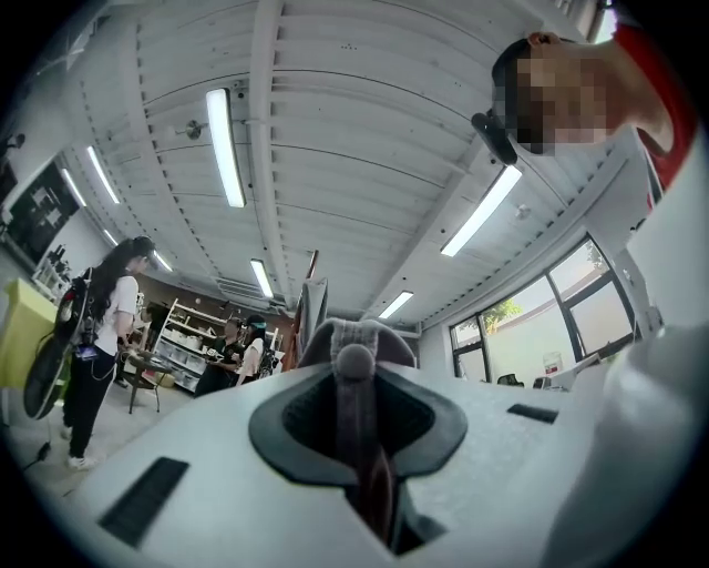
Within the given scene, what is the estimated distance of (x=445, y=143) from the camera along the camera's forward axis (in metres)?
1.161

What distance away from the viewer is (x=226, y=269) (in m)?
3.227

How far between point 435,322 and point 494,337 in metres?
1.488

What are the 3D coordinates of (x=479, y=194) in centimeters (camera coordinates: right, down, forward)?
(139.2, -98.9, 149.7)

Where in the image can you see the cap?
(505,102)

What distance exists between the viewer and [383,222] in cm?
201.9

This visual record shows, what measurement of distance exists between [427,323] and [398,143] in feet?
13.950

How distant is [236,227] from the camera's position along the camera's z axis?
87.92 inches

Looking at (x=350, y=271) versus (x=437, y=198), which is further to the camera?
(x=350, y=271)

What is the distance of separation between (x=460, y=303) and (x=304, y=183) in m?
3.714

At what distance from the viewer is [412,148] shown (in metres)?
1.252

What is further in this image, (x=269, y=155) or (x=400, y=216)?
(x=400, y=216)

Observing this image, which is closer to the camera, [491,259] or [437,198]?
[437,198]

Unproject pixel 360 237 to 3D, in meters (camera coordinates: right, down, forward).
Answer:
(0.076, -0.622, 2.275)

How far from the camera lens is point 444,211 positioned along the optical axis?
62.73 inches

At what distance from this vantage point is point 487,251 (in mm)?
2188

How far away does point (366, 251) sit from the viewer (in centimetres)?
249.5

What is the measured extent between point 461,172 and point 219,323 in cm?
513.6
